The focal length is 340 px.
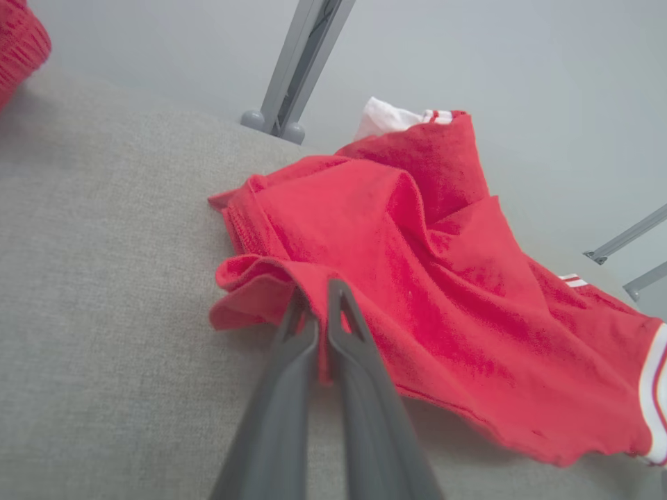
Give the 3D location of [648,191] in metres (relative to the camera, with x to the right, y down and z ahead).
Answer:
(0.766, -0.143, 0.821)

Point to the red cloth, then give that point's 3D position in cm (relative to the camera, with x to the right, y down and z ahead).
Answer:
[440,291], at (6.4, 2.5, 21.0)

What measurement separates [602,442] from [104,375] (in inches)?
10.28

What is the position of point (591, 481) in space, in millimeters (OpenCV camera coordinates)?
(173, 156, 229)

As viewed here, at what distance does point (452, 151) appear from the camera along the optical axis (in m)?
0.23

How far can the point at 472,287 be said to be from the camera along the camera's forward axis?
8.66 inches

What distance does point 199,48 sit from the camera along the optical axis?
48.0cm

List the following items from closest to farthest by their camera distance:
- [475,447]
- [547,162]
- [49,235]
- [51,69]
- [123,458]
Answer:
[123,458] → [49,235] → [475,447] → [51,69] → [547,162]

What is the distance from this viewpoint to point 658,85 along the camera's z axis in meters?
0.60

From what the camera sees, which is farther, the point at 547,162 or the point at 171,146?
the point at 547,162

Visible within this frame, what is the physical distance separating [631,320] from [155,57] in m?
0.64

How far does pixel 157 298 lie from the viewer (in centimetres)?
16.6

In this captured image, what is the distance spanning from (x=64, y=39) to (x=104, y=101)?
33.5 cm

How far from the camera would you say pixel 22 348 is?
0.423 ft

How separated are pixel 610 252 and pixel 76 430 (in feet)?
4.07

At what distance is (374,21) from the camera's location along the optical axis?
48.9 cm

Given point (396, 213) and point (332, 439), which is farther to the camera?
point (396, 213)

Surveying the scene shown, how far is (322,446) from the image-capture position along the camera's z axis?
0.16m
